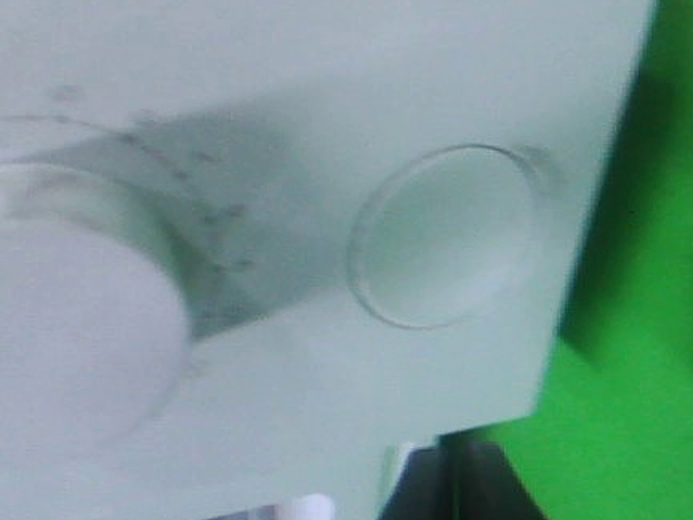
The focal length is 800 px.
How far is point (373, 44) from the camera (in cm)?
10.8
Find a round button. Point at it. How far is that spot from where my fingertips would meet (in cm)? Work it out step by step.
Where the fingertips would meet: at (437, 504), depth: about 12.0 cm
Round button: at (56, 327), depth: about 9.7 cm
Ahead = object depth - fingertip depth = 9.7 - 12.0 = -2.3 cm
Right of the fingertips: about -4.6 cm
Down from the fingertips: about -2.8 cm
Total distance = sqrt(ahead^2 + right^2 + down^2) = sqrt((-2.3)^2 + (-4.6)^2 + (-2.8)^2) = 5.9 cm
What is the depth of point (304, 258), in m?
0.122
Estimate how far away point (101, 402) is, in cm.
10.6
